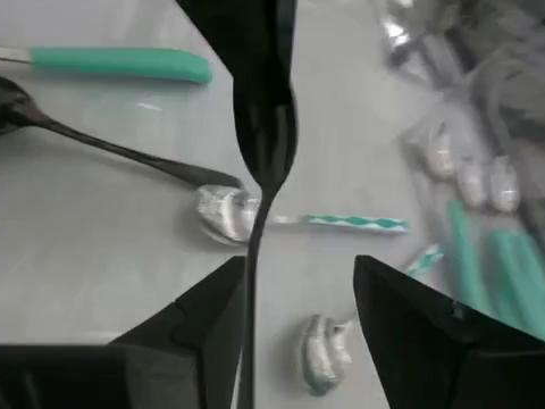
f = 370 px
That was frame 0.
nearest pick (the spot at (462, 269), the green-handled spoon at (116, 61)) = green-handled spoon at (116, 61)
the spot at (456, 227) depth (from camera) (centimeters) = 31.2
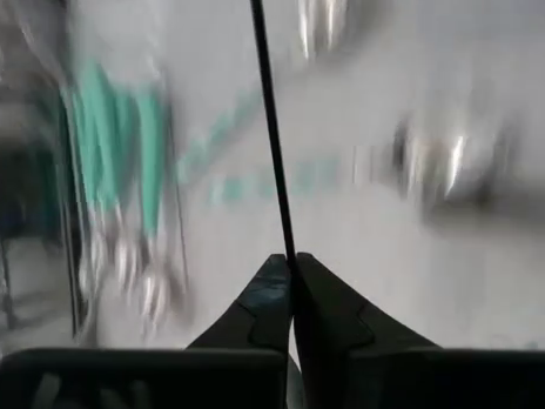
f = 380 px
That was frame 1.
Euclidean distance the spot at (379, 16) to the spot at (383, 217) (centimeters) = 9.9
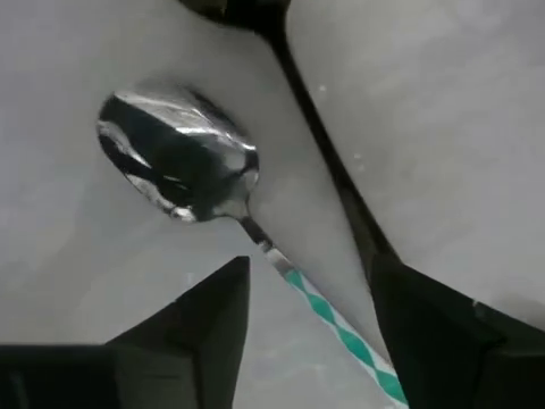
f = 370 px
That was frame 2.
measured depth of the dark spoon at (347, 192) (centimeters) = 13.0
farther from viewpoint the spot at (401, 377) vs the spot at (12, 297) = spot at (12, 297)
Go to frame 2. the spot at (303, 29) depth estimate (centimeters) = 11.0
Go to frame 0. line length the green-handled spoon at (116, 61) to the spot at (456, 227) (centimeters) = 28.5
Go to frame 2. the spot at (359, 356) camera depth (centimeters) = 15.6
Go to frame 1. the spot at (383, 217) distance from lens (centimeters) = 19.7
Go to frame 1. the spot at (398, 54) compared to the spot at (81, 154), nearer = spot at (398, 54)
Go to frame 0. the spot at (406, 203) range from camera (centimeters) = 31.2
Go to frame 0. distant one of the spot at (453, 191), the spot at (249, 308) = spot at (453, 191)
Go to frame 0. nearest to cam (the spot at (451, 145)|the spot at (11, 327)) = spot at (11, 327)
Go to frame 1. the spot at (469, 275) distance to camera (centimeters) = 17.6
